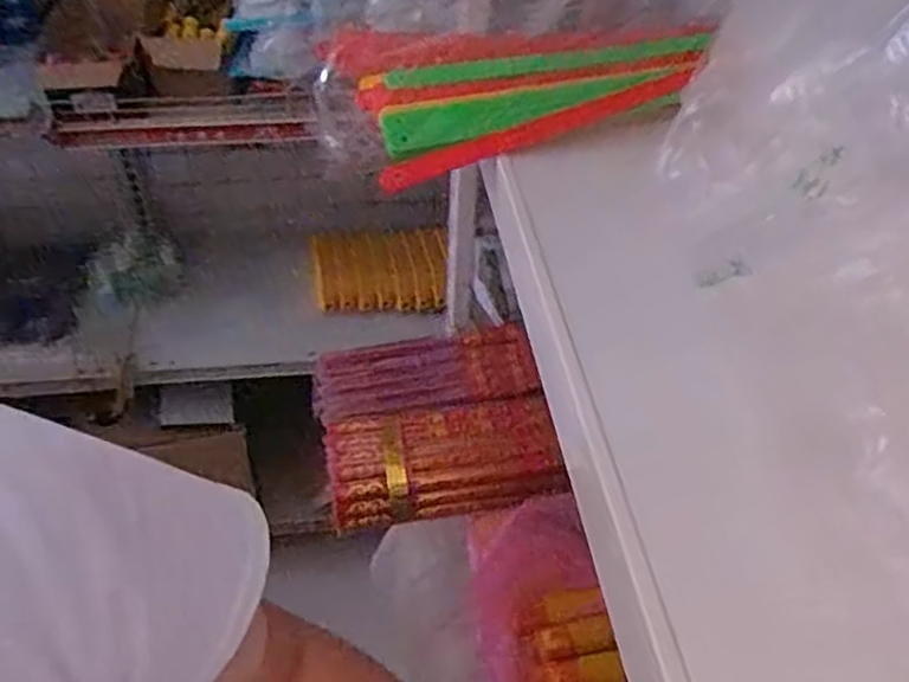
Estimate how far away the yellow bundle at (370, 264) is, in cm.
138.8
